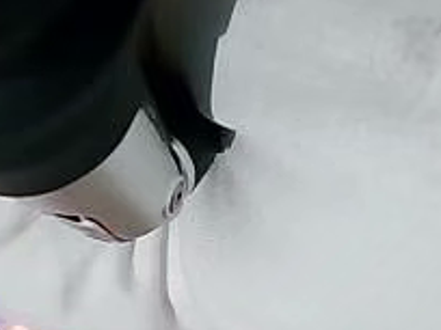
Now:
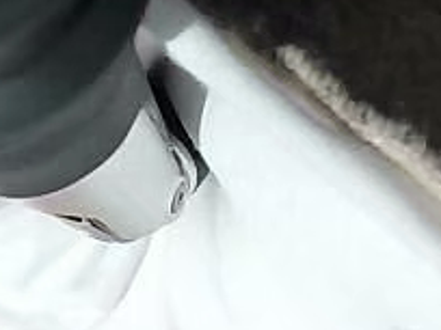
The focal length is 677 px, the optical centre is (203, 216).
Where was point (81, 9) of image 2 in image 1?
on the gripper
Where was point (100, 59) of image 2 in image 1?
on the gripper
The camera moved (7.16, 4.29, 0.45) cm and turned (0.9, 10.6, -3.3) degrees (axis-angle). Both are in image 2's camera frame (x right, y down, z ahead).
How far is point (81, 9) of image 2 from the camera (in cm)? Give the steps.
In image 1: it moves with the camera, so can't triangulate
Depth by eye ≈ 6.7 cm
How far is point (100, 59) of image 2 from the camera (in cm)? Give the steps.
In image 1: it moves with the camera, so can't triangulate
Depth by eye ≈ 7.3 cm
